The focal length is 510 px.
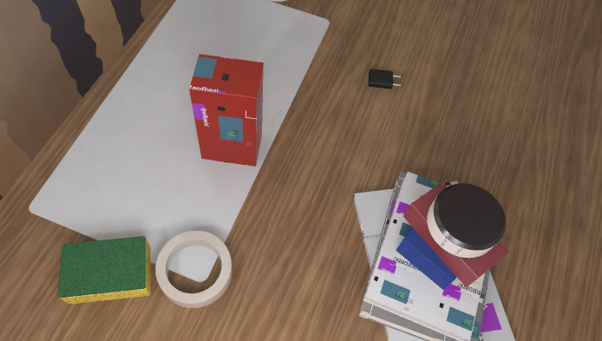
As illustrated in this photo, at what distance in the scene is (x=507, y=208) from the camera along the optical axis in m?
0.805

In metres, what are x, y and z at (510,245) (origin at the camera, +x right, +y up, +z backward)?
(0.310, -0.112, -0.775)

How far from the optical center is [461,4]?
3.333 ft

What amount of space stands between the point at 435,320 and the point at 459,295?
0.161ft

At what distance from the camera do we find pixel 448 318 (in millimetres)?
664

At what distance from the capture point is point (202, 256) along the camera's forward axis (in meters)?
0.728

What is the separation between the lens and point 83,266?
0.667 metres

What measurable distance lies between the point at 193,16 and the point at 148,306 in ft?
1.761

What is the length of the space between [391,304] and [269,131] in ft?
1.107

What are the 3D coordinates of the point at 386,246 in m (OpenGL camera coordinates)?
(0.116, -0.103, -0.703)

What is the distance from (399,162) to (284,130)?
19.4cm

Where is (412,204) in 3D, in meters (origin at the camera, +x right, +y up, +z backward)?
(0.138, -0.042, -0.645)

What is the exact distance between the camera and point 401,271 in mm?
689

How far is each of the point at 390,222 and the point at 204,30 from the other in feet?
1.622

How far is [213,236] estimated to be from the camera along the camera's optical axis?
2.358ft

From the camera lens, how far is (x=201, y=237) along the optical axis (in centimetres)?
71.7

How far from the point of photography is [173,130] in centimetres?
82.5

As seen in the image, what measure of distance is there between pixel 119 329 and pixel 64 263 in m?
0.113
